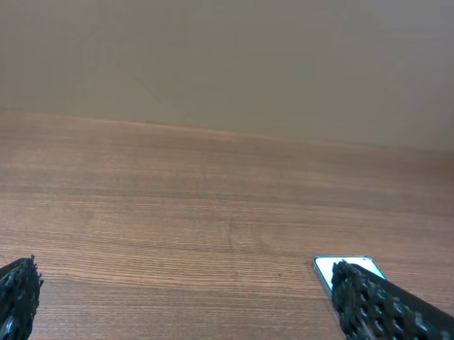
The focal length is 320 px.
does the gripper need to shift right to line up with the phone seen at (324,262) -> Yes.
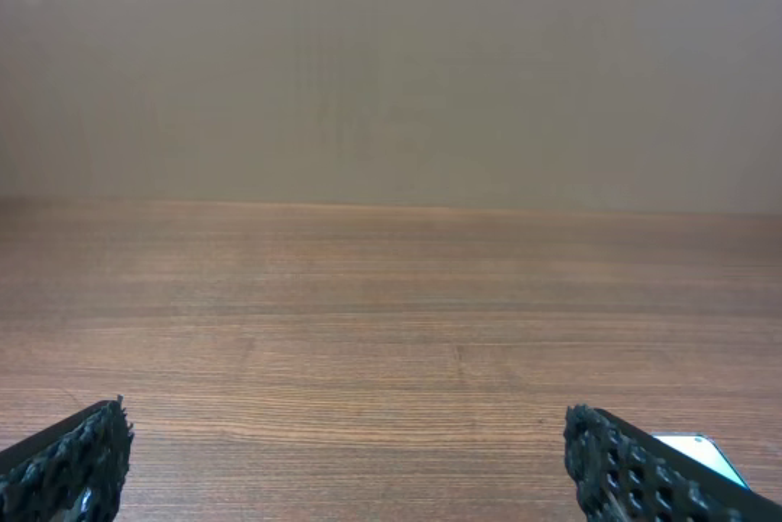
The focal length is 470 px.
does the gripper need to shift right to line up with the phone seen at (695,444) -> Yes.
